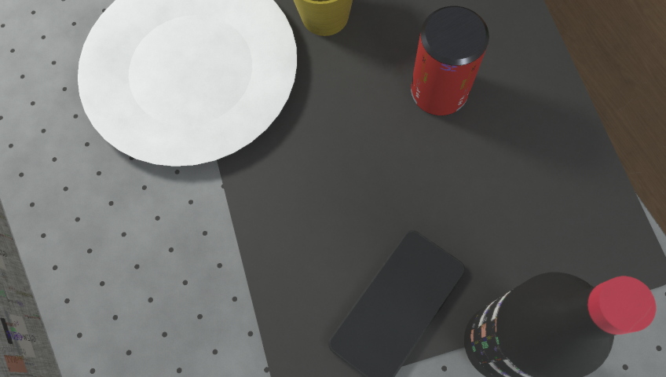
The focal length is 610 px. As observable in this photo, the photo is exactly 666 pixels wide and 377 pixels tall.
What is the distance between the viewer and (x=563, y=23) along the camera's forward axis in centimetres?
147.8

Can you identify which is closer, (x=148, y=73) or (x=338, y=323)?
(x=338, y=323)

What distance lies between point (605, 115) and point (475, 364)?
100.2cm

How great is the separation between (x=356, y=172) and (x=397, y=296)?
5.68 inches

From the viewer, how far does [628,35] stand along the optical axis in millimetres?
1462

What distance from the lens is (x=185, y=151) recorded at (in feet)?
2.224

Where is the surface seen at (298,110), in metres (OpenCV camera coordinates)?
(-0.040, -0.090, 0.705)

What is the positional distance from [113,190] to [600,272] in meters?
0.532

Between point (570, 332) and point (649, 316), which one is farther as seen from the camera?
point (570, 332)

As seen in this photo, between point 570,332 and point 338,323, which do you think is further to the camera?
point 338,323

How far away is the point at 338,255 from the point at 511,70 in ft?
0.974

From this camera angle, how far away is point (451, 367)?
61.2 cm

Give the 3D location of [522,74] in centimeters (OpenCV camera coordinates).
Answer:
(22.0, -13.2, 70.8)

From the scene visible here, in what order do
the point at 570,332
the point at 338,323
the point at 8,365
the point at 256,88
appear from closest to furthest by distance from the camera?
1. the point at 570,332
2. the point at 338,323
3. the point at 256,88
4. the point at 8,365

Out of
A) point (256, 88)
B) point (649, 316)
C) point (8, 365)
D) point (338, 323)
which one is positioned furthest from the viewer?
point (8, 365)

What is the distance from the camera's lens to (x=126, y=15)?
737 mm

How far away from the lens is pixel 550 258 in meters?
0.641

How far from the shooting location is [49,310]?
2.116ft

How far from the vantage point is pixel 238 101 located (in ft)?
2.317

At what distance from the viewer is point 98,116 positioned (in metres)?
0.693

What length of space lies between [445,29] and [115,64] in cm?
38.8

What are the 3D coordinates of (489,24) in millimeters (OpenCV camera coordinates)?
(187, -196, 730)

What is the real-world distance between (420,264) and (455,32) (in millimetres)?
235
